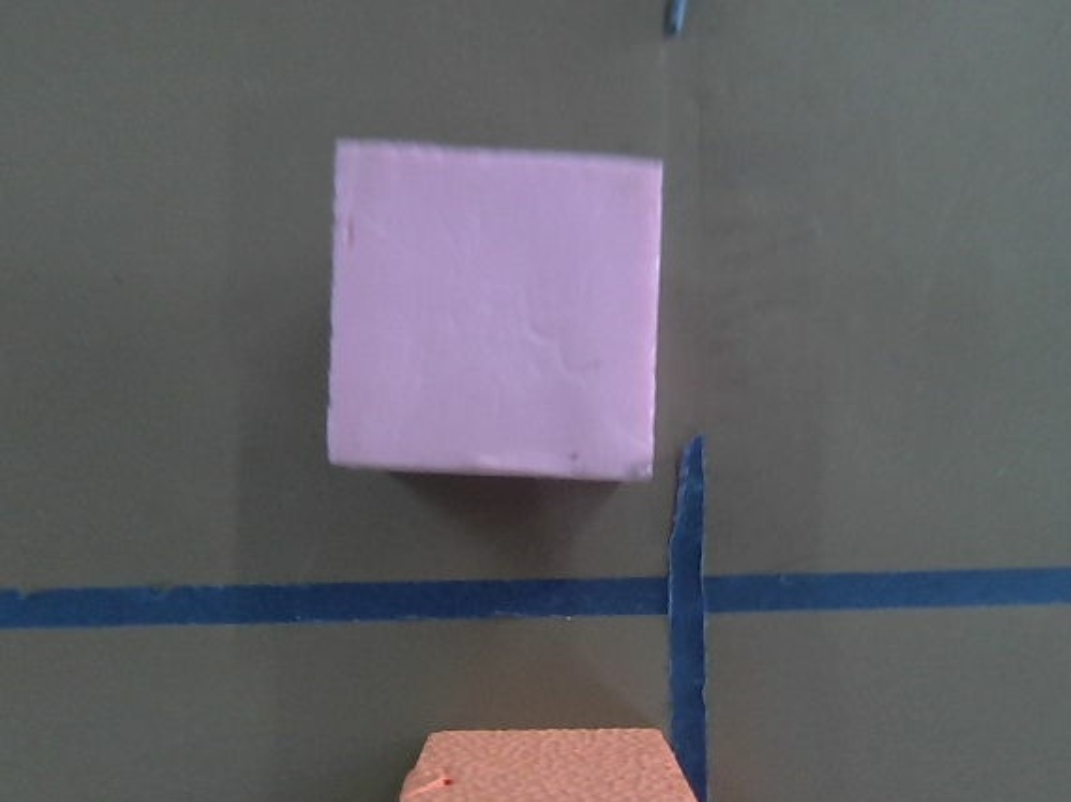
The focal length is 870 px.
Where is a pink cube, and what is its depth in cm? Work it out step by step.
Pixel: (496, 308)
Opposite edges: (330, 304), (656, 318)
Size in pixels = √((656 - 330)² + (318 - 304)²) = 326 px
Physical size ≈ 6.2 cm
Depth = focal length · physical size / size in pixels = 870 · 6.2 / 326 = 16.5 cm
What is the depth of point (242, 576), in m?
0.219
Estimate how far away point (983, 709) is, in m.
0.232
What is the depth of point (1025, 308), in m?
0.238
